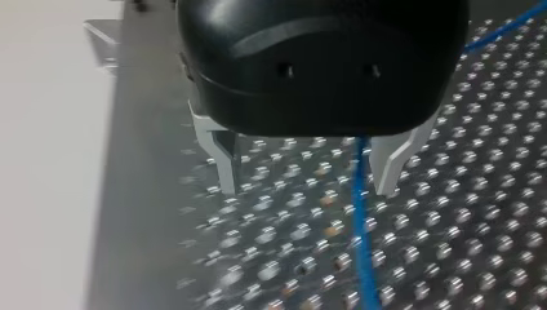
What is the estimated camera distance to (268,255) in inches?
8.52

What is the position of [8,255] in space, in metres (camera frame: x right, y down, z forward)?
(-0.145, 0.047, 0.210)

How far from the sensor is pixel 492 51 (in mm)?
319

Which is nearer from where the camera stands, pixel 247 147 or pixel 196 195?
pixel 196 195

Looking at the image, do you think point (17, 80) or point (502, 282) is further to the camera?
point (17, 80)

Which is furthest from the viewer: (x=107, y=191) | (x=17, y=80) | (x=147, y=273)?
(x=17, y=80)

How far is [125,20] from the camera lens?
0.983 ft

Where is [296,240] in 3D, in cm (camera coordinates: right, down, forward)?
(1.0, 4.2, 22.2)

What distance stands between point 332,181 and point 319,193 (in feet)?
0.04

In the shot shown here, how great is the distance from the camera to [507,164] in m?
0.26

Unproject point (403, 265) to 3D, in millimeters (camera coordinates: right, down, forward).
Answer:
(70, 55, 221)

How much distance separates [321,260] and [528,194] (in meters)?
0.15

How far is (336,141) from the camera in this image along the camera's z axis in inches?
10.24

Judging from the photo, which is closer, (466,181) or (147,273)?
(147,273)

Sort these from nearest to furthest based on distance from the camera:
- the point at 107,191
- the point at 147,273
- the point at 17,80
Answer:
the point at 147,273
the point at 107,191
the point at 17,80

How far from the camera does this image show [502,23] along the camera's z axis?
0.34 meters

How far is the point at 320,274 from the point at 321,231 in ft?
0.08

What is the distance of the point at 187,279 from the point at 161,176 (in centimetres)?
6.5

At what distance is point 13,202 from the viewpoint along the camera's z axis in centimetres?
22.9

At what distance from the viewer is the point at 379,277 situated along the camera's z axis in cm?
21.6

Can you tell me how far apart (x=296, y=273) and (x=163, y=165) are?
0.10 meters

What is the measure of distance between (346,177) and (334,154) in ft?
0.06

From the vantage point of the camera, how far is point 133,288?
0.20 m
